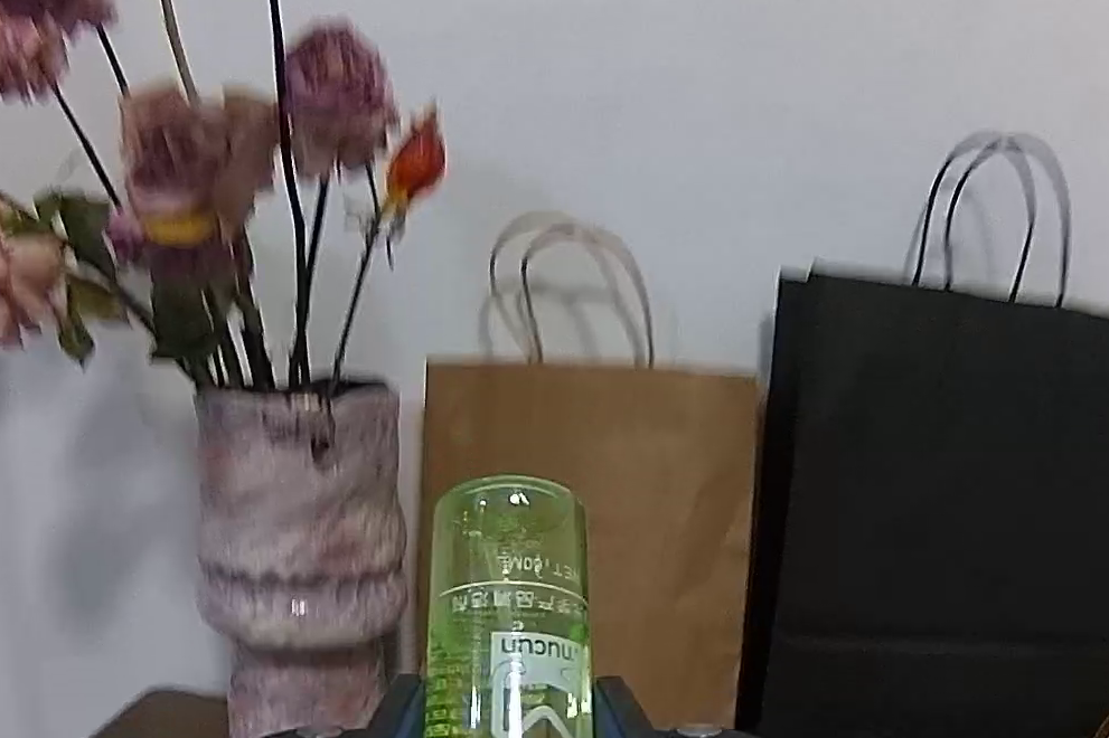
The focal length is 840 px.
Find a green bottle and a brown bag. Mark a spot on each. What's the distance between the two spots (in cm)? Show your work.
Green bottle: pixel (506, 711), depth ≈ 14.2 cm
Brown bag: pixel (656, 448), depth ≈ 48.4 cm
Difference across the image ≈ 10.5 cm
Depth difference = 48.4 − 14.2 = 34.2 cm
Straight-line distance = √(difference across the image² + depth difference²) = √(10.5² + 34.2²) = 35.8 cm
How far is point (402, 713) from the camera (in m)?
0.13
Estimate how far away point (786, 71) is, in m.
0.48
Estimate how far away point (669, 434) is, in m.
0.48
